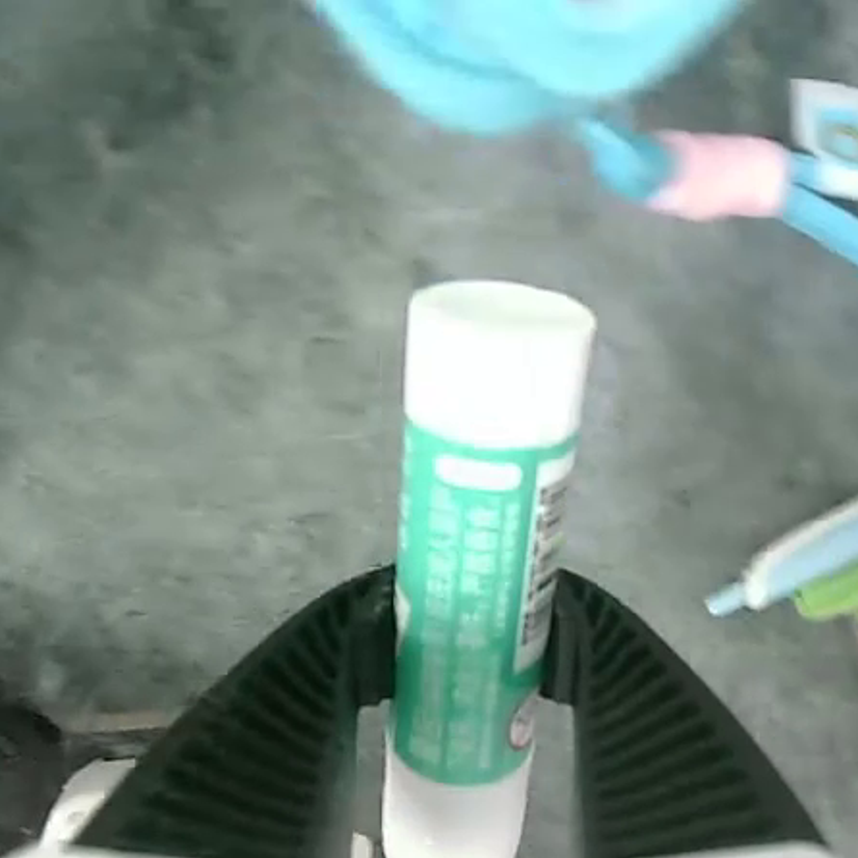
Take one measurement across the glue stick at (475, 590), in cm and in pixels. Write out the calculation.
True size ≈ 2.1 cm
Edges: (397, 579), (550, 601)
Apparent size = √((550 - 397)² + (601 - 579)²) = 155 px
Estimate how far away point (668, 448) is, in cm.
22.3
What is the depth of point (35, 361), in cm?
20.9
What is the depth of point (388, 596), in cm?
12.4
